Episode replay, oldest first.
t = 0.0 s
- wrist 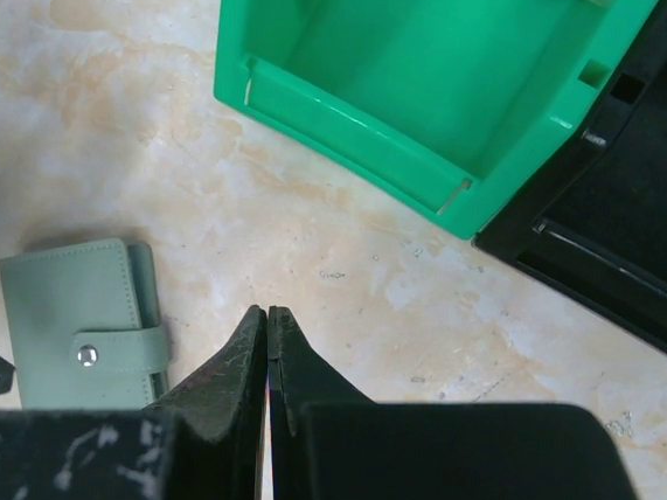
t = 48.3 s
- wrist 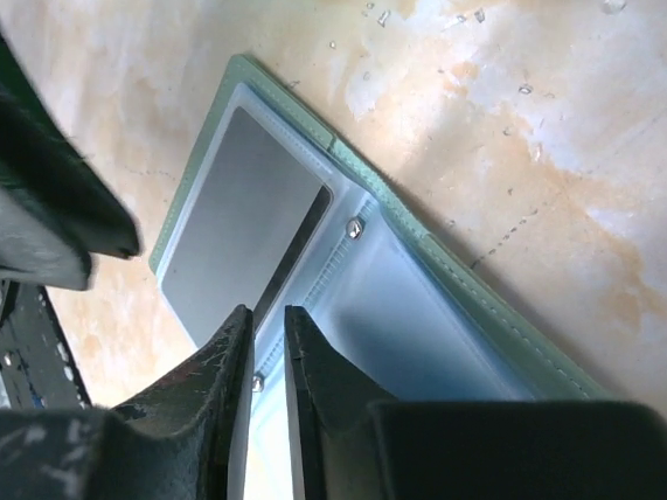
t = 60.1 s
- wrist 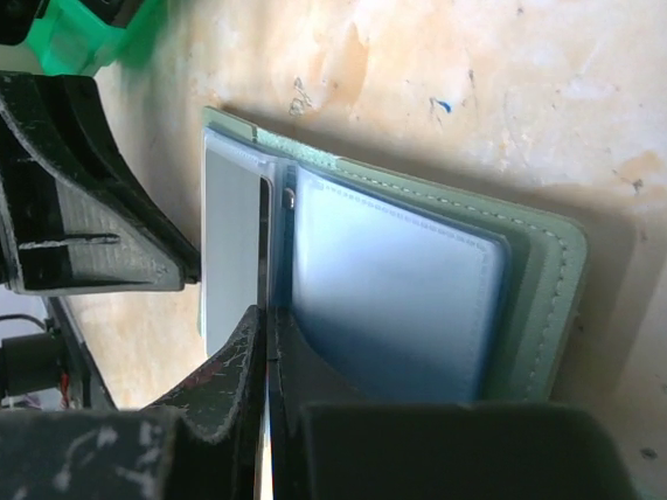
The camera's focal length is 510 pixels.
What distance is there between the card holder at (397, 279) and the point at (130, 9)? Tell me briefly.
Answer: My estimate is 16.2 cm.
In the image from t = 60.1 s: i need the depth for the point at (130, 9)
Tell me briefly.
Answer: Estimated at 19.5 cm.
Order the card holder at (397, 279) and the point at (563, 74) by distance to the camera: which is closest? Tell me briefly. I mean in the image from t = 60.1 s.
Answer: The nearer one is the point at (563, 74).
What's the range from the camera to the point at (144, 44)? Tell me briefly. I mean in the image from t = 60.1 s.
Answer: About 26.7 cm from the camera.
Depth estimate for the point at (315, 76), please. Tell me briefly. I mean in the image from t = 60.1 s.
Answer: Around 15.1 cm.
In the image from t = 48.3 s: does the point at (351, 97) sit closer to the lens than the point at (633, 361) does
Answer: No.
